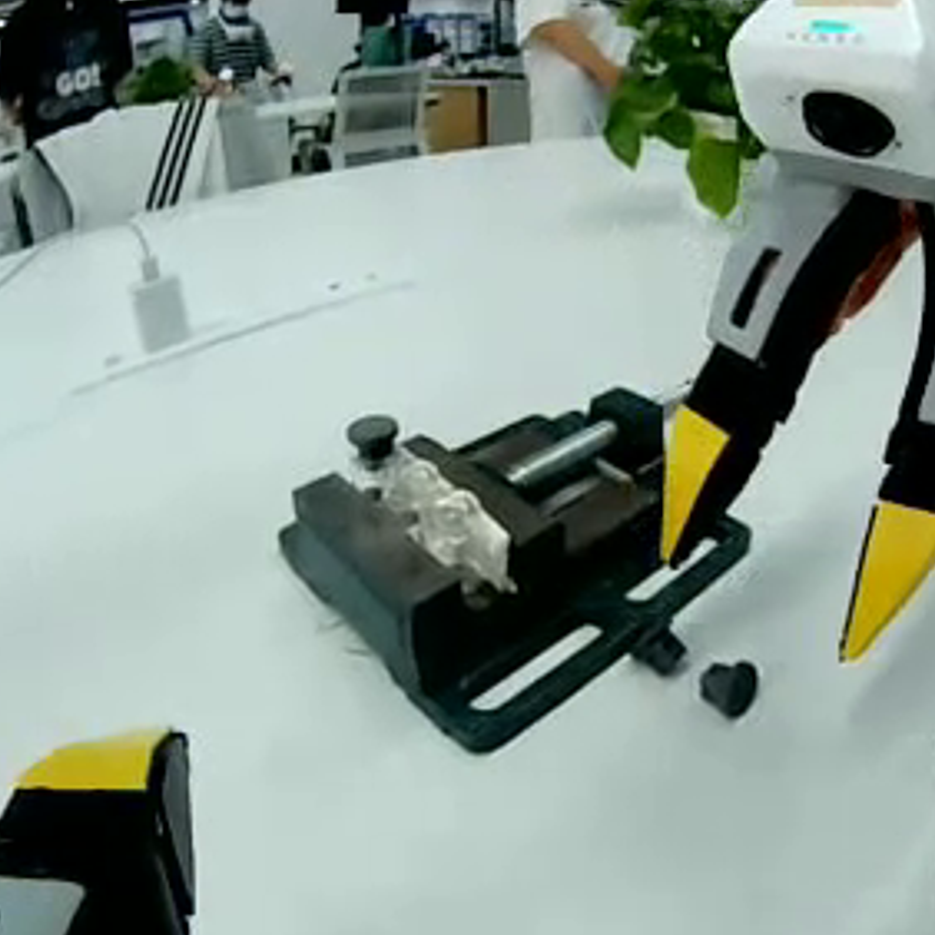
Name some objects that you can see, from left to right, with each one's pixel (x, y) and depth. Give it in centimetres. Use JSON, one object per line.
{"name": "white power adapter", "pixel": [160, 316], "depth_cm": 43.9}
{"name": "green potted plant", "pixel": [164, 77], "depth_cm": 237.1}
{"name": "small black knob", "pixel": [373, 439], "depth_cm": 23.4}
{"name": "grey mesh chair", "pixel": [379, 114], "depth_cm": 290.1}
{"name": "crumpled clear plastic", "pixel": [449, 522], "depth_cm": 22.2}
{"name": "small black knob", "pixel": [661, 651], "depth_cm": 22.3}
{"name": "small black knob", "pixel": [731, 687], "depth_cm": 20.6}
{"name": "small black knob", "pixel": [843, 124], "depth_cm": 13.8}

